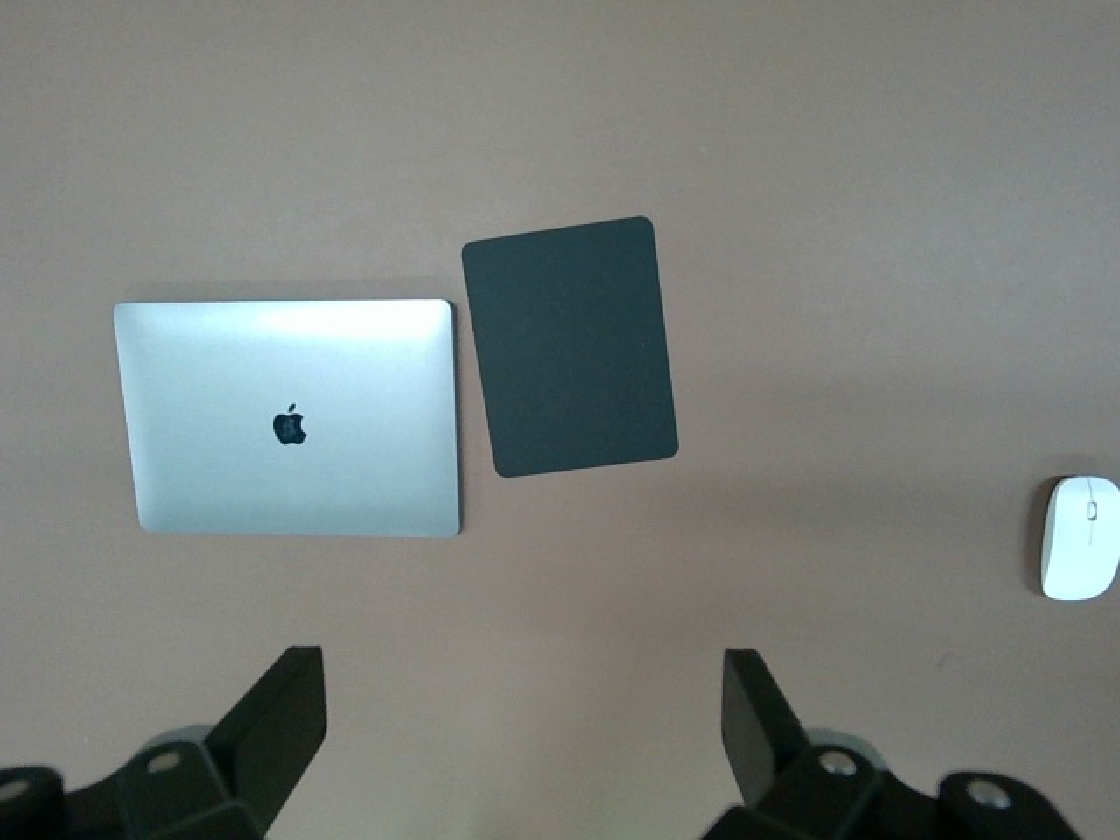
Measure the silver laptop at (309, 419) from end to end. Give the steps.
Real size ≈ 30.6 cm
Endpoints: (126, 421), (455, 418)
Size in the image = sqrt((455 - 126)^2 + (421 - 418)^2) = 329 px
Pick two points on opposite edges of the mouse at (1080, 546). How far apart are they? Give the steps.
Real size ≈ 11.0 cm
Endpoints: (1080, 476), (1080, 599)
Size in the image = 599 - 476 = 123 px
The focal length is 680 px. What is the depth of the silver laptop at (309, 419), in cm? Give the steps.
Depth = focal length * real size / size in the image = 680 * 30.6 / 329 = 63.2 cm
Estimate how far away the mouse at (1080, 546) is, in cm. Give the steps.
Depth = focal length * real size / size in the image = 680 * 11.0 / 123 = 60.8 cm
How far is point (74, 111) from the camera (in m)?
0.576
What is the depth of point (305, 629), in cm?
64.7
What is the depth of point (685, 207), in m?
0.564
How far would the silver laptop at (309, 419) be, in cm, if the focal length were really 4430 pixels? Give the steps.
Depth = focal length * real size / size in the image = 4430 * 30.6 / 329 = 412.0 cm
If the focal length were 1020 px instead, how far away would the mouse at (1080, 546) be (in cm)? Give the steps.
Depth = focal length * real size / size in the image = 1020 * 11.0 / 123 = 91.2 cm
